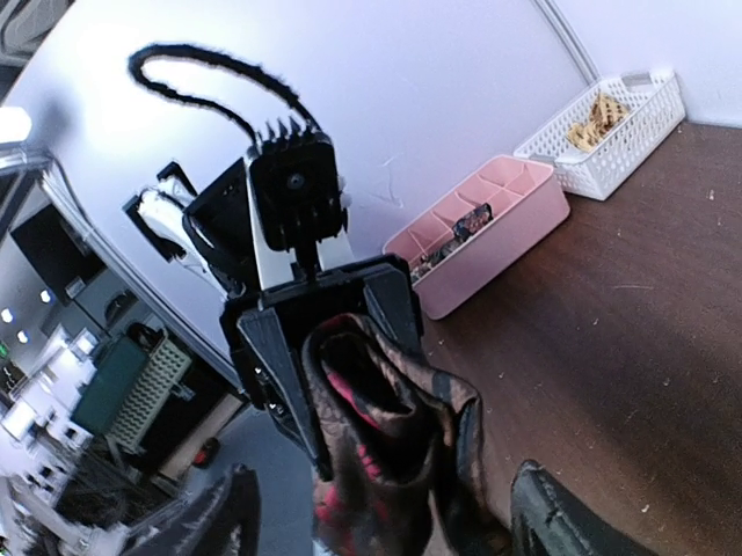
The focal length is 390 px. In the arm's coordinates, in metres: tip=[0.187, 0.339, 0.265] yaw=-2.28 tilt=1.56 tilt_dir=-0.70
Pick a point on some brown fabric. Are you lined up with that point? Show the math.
Brown fabric: at (400, 422)
Going straight down, the gripper lands at: (406, 501)
Error right in the picture: about 0.006 m
Error up in the picture: about 0.020 m
Picture right, in the arm's axes = (cos(yaw), sin(yaw)) = (cos(-2.28), sin(-2.28)) = (-0.651, -0.759)
Picture up, in the arm's axes = (-sin(yaw), cos(yaw)) = (0.759, -0.651)
Move = error right * picture right + error up * picture up = 0.006 * (-0.651, -0.759) + 0.020 * (0.759, -0.651) = (0.011, -0.018) m
Goal = tip + move = (0.187, 0.339) + (0.011, -0.018) = (0.198, 0.321) m
Distance to move = sqrt(0.011^2 + (-0.018)^2) = 0.021 m
Lined up (within 0.02 m)? 0.021 >= 0.02, so no
